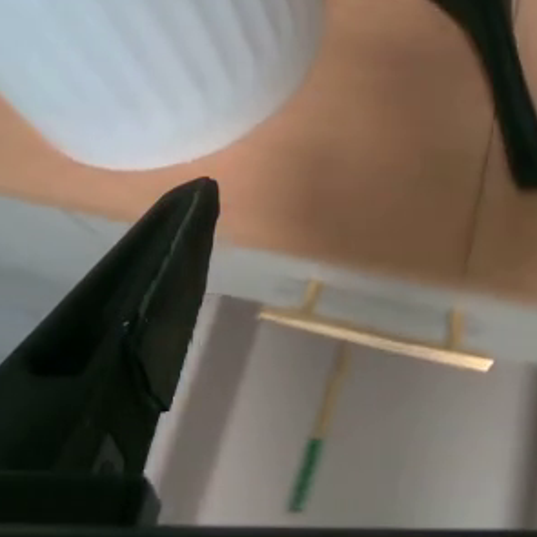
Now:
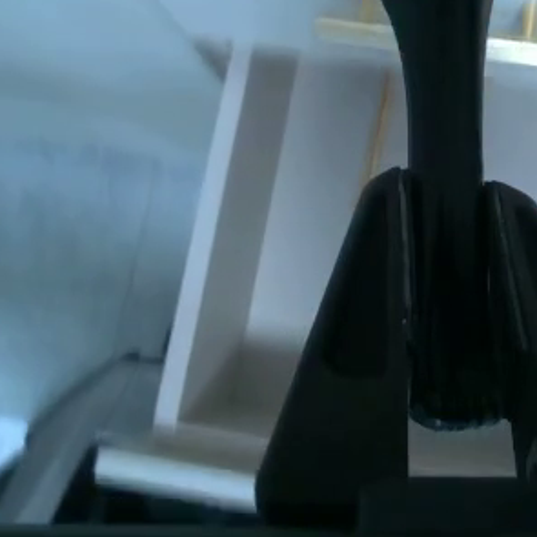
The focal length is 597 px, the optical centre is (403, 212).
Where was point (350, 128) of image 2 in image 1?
[319, 350]
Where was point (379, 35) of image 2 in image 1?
[326, 323]
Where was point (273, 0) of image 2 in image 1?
[235, 286]
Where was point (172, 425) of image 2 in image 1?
out of view
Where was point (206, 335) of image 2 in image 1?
out of view
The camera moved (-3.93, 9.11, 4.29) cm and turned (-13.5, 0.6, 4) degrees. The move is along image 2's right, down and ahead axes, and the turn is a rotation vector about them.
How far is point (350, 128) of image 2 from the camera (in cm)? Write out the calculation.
Same point in image 1: (319, 350)
Lens distortion: small
With the camera's turn undone = (319, 350) rotated by (13.5, -0.6, -4) degrees = (320, 213)
Parallax in y = 213 - 128 = 85 px
Pixels from centre = 213 - 212 = 1 px
Depth = (focal length * move down - pixels from centre * move ahead) / parallax = (597 * 9.11 - 1 * 4.29) / 85 = (5438.67 - 4.29) / 85 = 5434.38 / 85 = 63.9 cm
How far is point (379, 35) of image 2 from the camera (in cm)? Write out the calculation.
Same point in image 1: (326, 323)
Lens distortion: small
With the camera's turn undone = (326, 323) rotated by (13.5, -0.6, -4) degrees = (324, 186)
Parallax in y = 186 - 35 = 151 px
Pixels from centre = 186 - 212 = -26 px
Depth = (focal length * move down - pixels from centre * move ahead) / parallax = (597 * 9.11 - (-26) * 4.29) / 151 = (5438.67 - (-111.54)) / 151 = 5550.21 / 151 = 36.8 cm
